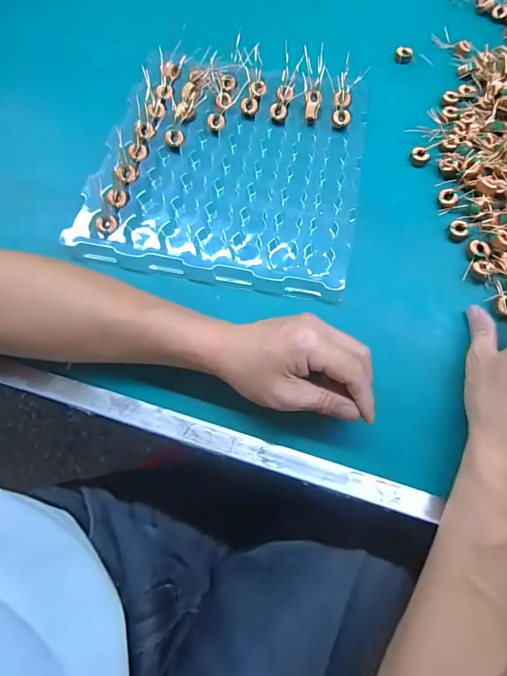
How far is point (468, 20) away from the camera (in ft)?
1.41

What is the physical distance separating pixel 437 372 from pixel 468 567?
14.2cm

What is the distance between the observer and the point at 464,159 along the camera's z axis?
36.2 centimetres

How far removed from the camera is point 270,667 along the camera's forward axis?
0.39 metres

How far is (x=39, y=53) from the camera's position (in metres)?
0.58

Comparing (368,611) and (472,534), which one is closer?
(472,534)

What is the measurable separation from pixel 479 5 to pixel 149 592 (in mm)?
808

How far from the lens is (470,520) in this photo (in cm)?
28.7

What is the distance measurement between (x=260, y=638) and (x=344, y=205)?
0.41 m

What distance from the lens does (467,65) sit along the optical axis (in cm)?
38.7

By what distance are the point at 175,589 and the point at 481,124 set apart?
600 mm

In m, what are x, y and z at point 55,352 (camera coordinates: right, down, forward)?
(-0.162, 0.002, 0.340)

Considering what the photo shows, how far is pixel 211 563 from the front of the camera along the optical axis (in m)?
0.47

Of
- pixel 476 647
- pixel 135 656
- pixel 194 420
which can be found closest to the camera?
pixel 476 647

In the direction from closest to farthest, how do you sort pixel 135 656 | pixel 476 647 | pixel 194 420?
pixel 476 647, pixel 194 420, pixel 135 656

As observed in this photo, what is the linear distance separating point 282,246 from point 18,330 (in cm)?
23.6

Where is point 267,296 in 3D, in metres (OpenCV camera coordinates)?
(0.017, -0.050, 0.375)

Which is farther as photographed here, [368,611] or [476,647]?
[368,611]

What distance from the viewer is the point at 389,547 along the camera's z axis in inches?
15.38

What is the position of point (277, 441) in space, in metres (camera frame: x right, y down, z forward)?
(0.024, 0.078, 0.344)

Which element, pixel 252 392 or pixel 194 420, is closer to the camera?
pixel 252 392

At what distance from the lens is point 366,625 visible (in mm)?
384

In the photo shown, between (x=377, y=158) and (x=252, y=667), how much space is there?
49.9cm
